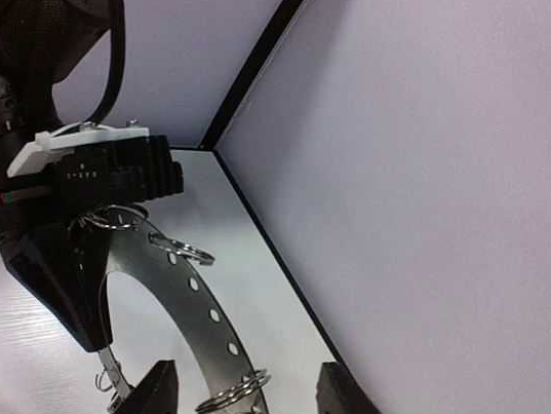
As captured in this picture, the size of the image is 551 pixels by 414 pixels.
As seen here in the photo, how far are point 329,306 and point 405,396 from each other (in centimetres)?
24.0

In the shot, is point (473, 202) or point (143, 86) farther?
point (143, 86)

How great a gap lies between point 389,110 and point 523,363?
0.489 metres

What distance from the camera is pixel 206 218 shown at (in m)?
0.726

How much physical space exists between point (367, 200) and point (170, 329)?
409mm

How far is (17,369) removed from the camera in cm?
33.4

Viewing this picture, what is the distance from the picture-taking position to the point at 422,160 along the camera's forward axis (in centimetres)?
56.0

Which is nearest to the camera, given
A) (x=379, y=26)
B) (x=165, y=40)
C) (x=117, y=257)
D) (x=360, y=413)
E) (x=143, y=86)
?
(x=360, y=413)

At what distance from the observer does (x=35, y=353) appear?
0.363 meters

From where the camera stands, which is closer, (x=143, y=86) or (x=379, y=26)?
(x=379, y=26)

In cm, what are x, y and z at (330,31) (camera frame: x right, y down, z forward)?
(12.3, -37.1, 68.0)

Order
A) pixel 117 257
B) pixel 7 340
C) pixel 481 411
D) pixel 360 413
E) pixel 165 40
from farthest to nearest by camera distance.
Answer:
pixel 165 40
pixel 481 411
pixel 7 340
pixel 117 257
pixel 360 413

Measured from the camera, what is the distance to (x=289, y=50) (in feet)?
2.504

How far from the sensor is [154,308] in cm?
51.8

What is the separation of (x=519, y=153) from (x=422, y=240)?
0.217m

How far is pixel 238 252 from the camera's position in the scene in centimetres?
71.0

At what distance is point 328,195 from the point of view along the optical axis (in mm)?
698

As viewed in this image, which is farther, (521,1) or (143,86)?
(143,86)

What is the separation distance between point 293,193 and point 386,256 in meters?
0.250

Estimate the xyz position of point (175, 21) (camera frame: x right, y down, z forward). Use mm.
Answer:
(-202, -388, 642)

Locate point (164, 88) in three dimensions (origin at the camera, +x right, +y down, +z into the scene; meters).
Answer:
(-0.255, -0.275, 0.758)

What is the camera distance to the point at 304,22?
0.729 m

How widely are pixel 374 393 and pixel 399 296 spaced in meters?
0.214
